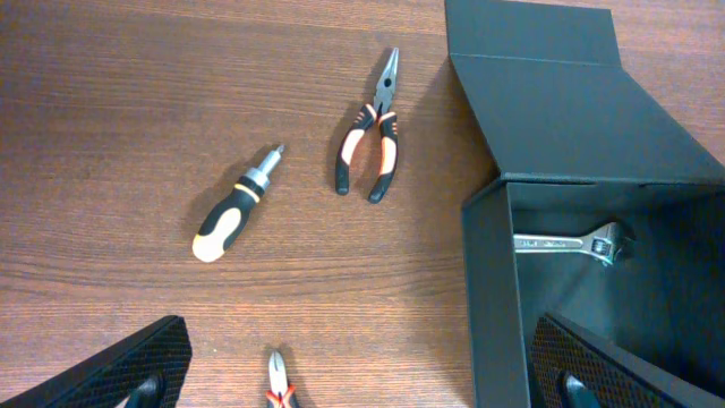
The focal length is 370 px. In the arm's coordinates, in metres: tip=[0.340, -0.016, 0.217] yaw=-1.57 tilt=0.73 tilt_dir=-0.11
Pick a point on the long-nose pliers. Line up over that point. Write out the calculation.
Long-nose pliers: at (374, 112)
Spot straight below the gripper: (334, 315)
Error right in the image ~ 0.032 m
Error up in the image ~ 0.184 m
Image right, in the arm's axes = (cos(yaw), sin(yaw)) = (cos(-1.57), sin(-1.57)) = (0.001, -1.000)
Image up, in the arm's axes = (-sin(yaw), cos(yaw)) = (1.000, 0.001)
Move = error right * image right + error up * image up = 0.032 * (0.001, -1.000) + 0.184 * (1.000, 0.001) = (0.184, -0.032) m
New position = tip + move = (0.340, -0.016) + (0.184, -0.032) = (0.524, -0.048) m
Length of the move = sqrt(0.184**2 + (-0.032)**2) = 0.187 m
Already lined up (within 0.02 m)? 0.187 >= 0.02, so no
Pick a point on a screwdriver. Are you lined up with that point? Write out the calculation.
Screwdriver: at (224, 221)
Spot straight below the gripper: (334, 315)
Error right in the image ~ -0.090 m
Error up in the image ~ 0.072 m
Image right, in the arm's axes = (cos(yaw), sin(yaw)) = (cos(-1.57), sin(-1.57)) = (0.001, -1.000)
Image up, in the arm's axes = (-sin(yaw), cos(yaw)) = (1.000, 0.001)
Move = error right * image right + error up * image up = -0.090 * (0.001, -1.000) + 0.072 * (1.000, 0.001) = (0.072, 0.090) m
New position = tip + move = (0.340, -0.016) + (0.072, 0.090) = (0.412, 0.074) m
Length of the move = sqrt(0.072**2 + 0.090**2) = 0.115 m
Lined up (within 0.02 m)? 0.115 >= 0.02, so no
